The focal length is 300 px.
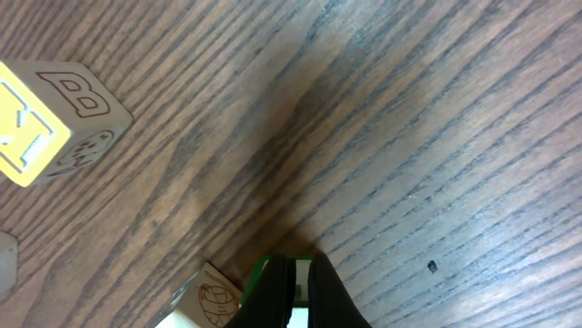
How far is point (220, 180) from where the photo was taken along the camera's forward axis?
11.9 cm

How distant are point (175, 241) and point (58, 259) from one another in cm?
6.6

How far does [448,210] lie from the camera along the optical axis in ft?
0.360

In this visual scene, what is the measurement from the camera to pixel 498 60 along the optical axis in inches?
3.67

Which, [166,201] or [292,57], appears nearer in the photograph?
[292,57]

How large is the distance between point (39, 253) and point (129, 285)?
4.9cm

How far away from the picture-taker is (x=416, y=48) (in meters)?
0.096

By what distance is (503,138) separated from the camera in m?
0.100

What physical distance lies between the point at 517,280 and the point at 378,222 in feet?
0.193

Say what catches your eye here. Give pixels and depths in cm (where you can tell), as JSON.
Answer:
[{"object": "yellow-faced cube", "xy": [41, 123], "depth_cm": 8.9}, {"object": "green-edged cube", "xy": [303, 274]}]

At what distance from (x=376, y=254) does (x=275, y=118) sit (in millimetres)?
67

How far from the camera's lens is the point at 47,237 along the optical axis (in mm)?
142

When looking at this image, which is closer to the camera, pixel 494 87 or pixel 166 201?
pixel 494 87

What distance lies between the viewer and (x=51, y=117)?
0.088 metres

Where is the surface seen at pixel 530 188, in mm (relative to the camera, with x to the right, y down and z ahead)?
(84, 8, 103)

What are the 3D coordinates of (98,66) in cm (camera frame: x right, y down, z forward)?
(-7.5, -3.8, 11.3)

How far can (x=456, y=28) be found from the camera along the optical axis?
0.303 ft
